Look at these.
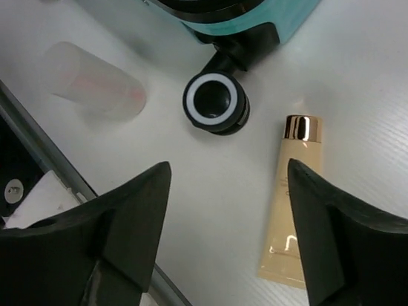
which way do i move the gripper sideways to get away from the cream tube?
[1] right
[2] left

[2] left

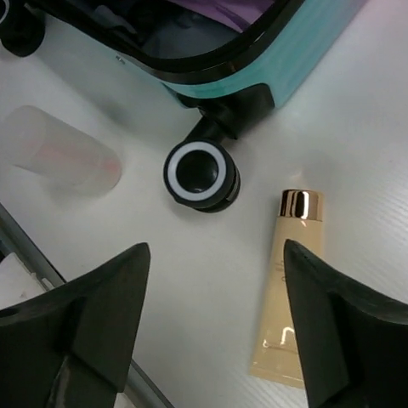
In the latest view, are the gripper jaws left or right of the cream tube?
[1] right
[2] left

[2] left

